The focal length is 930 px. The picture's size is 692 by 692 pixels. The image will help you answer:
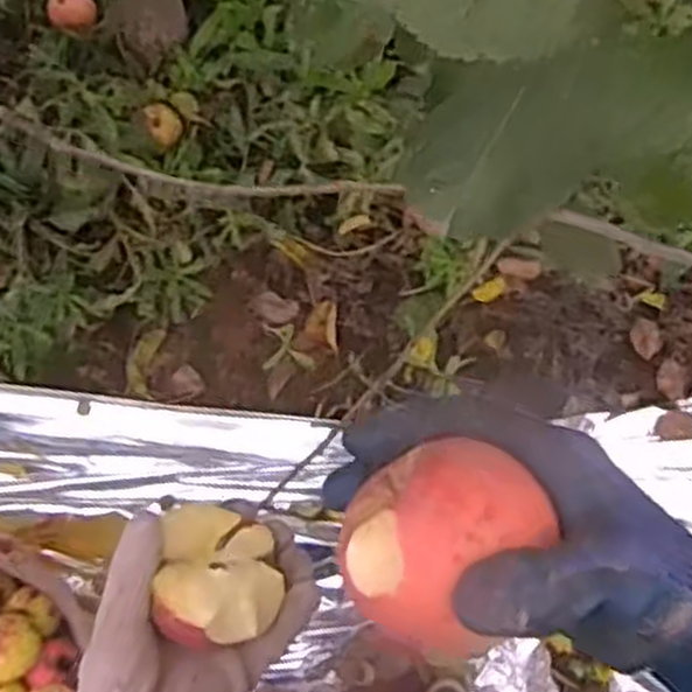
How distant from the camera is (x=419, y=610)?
1.027ft

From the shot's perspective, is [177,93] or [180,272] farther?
[177,93]

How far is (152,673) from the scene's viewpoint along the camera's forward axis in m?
0.49

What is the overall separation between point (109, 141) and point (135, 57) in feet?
0.85

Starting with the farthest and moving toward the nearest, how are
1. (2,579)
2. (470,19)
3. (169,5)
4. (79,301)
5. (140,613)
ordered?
(169,5)
(79,301)
(2,579)
(140,613)
(470,19)

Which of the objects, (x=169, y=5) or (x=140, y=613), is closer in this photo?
(x=140, y=613)

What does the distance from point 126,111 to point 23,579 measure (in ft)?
2.28

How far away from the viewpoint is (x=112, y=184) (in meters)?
1.25

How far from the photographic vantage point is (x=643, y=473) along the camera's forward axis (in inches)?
51.29

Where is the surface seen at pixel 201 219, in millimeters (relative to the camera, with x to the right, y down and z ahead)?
(-206, -179, 1312)

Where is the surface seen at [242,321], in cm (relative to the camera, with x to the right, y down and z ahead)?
(-15.1, -3.6, 134.5)

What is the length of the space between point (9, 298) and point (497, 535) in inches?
45.32

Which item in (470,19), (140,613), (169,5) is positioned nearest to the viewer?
(470,19)

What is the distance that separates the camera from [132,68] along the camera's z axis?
1474 millimetres

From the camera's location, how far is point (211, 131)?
1406mm

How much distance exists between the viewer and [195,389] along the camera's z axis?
53.34 inches

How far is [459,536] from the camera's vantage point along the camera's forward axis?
31.5 cm

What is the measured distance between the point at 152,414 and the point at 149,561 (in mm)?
857

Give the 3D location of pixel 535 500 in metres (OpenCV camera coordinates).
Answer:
(0.067, 0.055, 0.336)

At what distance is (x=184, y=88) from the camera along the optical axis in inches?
56.58

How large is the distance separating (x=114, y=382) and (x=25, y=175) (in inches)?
13.07

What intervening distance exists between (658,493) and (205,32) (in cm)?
97.6
